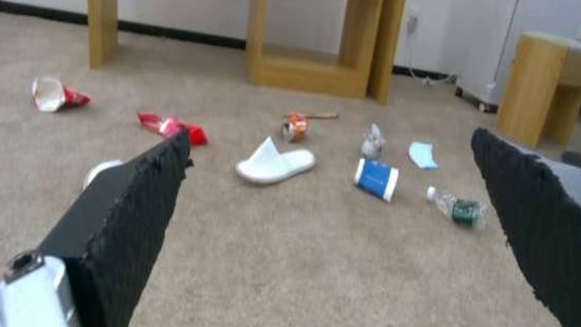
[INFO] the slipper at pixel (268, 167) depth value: 0.93m
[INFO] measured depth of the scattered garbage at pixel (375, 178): 0.97m
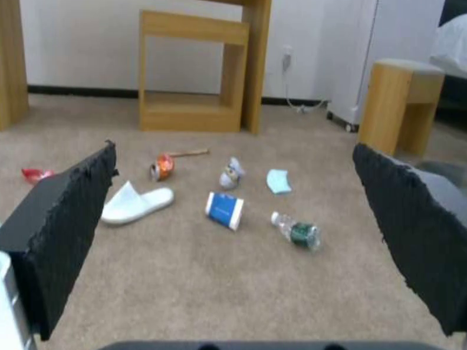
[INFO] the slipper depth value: 0.91m
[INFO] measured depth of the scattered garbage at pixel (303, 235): 0.86m
